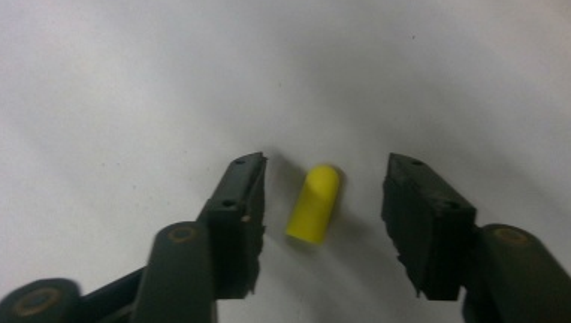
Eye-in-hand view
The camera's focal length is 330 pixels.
range to pixel 561,262 = 10.6 cm.
pixel 169,130 camera depth = 11.4 cm.
depth reading for pixel 437,53 = 11.2 cm.
viewer distance to pixel 265,126 = 11.3 cm.
pixel 114,99 range from camera = 11.6 cm.
pixel 332,160 camera depth = 11.1 cm.
